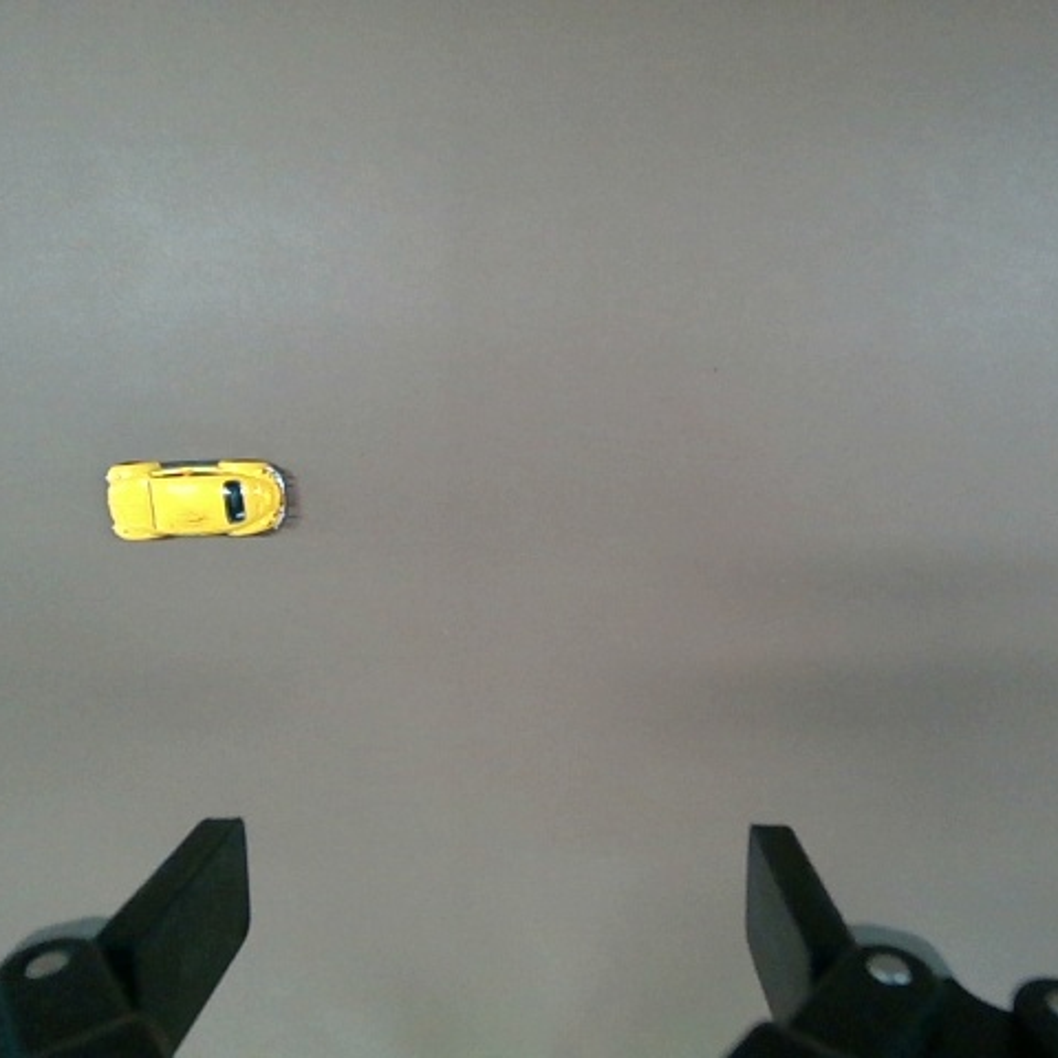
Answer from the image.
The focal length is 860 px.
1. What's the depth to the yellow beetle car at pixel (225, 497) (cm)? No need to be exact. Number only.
50
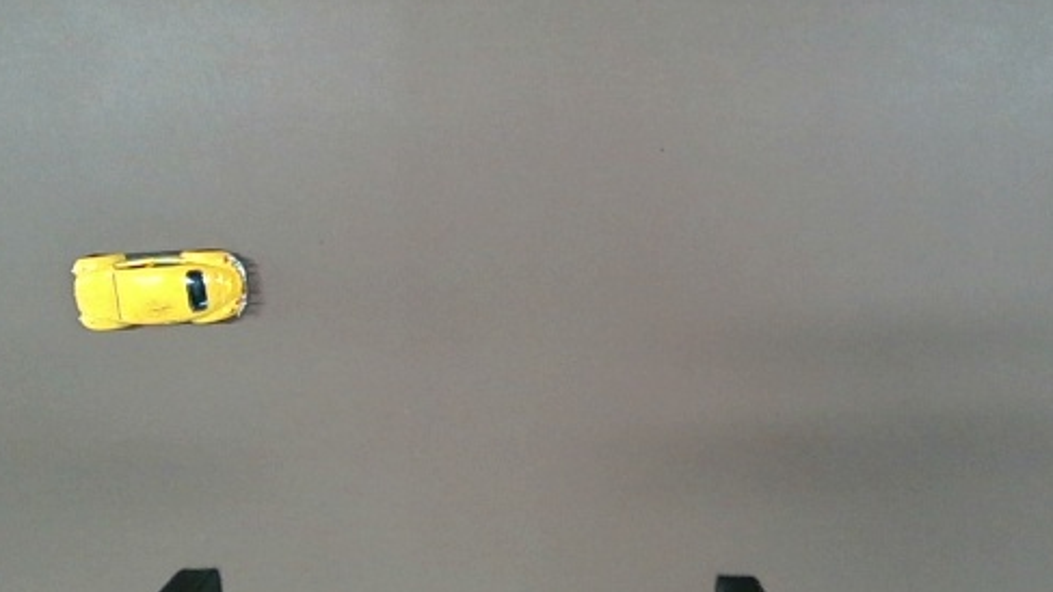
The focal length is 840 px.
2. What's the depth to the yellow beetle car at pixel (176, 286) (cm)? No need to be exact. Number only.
51
